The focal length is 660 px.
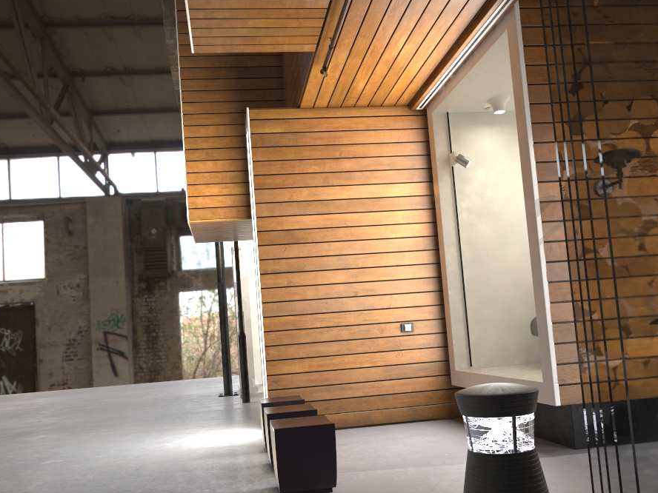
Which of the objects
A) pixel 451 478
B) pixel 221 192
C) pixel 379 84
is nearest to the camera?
pixel 451 478

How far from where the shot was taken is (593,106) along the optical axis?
1808 millimetres

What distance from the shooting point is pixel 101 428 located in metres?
7.38

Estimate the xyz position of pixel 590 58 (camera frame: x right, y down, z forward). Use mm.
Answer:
(710, -508, 1815)

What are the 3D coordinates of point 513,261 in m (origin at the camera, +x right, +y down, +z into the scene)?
(1.76, 0.15, 6.28)

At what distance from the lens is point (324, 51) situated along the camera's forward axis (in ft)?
16.9

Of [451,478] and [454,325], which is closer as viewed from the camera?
[451,478]

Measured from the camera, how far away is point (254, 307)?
33.3 ft

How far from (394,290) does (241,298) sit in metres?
3.66

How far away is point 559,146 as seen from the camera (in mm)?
2010

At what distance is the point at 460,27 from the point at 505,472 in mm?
3748

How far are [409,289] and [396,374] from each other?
810 millimetres

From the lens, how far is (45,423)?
8358 mm

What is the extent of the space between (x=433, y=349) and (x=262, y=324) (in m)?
1.64

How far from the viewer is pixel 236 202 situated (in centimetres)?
733

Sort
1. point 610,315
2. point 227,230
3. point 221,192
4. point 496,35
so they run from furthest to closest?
point 227,230 > point 221,192 > point 496,35 > point 610,315

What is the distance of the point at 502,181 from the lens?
6.37 metres

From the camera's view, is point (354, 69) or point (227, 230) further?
point (227, 230)

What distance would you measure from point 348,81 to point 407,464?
3.27 metres

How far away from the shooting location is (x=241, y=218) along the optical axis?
7.32 m

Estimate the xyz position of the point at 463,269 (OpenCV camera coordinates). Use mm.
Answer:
(1266, 215, 6192)

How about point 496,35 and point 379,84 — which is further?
point 379,84

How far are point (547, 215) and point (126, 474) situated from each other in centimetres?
344
